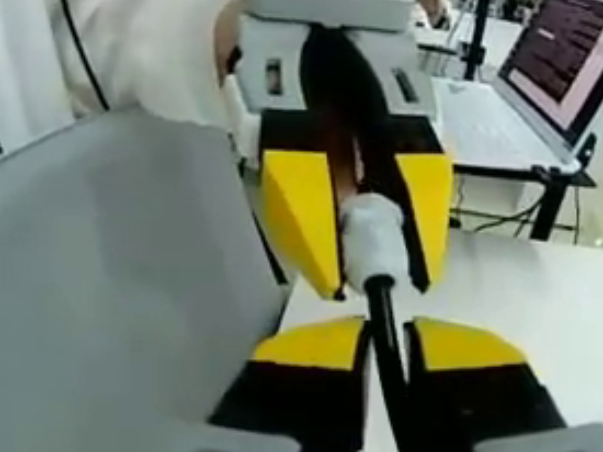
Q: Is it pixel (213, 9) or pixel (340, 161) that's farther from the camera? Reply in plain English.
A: I think pixel (213, 9).
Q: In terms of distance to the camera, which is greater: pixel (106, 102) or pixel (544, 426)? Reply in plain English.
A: Probably pixel (106, 102).
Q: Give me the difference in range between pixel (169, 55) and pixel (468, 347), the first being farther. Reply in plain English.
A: Pixel (169, 55) is farther by 7.2 inches.
